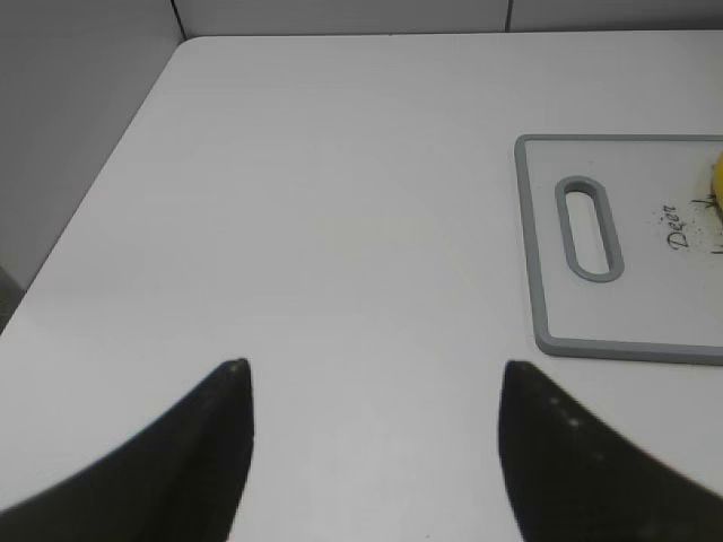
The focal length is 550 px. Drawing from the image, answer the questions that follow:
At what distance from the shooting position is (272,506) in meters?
0.33

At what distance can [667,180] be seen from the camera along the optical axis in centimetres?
46.8

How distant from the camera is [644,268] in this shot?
411 mm

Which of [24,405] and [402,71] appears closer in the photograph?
[24,405]

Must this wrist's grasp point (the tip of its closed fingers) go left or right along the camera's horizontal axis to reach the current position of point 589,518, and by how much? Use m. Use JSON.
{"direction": "right", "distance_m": 0.028}

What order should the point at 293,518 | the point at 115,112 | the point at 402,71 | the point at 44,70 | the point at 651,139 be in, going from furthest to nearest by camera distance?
1. the point at 402,71
2. the point at 115,112
3. the point at 651,139
4. the point at 44,70
5. the point at 293,518

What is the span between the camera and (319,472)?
0.34 m

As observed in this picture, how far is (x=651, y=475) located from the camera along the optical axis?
0.07 meters

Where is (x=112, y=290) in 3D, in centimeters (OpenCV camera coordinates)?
(-20.1, 2.9, 44.4)

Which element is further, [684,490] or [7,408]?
[7,408]

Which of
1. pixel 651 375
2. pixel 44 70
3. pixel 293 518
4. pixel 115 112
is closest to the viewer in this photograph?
pixel 293 518

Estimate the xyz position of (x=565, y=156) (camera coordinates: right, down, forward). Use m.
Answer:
(0.179, -0.087, 0.497)

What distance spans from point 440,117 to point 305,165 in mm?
146

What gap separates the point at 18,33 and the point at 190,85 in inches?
8.34

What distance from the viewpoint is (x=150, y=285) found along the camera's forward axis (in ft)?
1.46

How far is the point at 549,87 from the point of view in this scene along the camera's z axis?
577 millimetres

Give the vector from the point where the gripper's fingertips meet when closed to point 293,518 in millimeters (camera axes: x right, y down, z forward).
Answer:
(-44, 120, 202)

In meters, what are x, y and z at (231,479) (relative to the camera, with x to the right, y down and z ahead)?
(-0.025, 0.042, 0.104)

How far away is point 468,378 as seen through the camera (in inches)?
14.61

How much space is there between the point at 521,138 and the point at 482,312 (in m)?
0.20

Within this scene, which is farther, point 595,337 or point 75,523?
point 595,337

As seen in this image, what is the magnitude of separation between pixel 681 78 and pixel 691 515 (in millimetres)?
614

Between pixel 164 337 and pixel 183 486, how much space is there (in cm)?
35.2

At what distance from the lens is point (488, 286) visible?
419 mm

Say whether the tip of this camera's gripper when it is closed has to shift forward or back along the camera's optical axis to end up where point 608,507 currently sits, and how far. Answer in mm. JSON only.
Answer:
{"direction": "back", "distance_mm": 50}

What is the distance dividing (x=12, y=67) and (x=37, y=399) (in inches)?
9.92

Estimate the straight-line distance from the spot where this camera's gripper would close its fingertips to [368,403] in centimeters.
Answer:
25.3
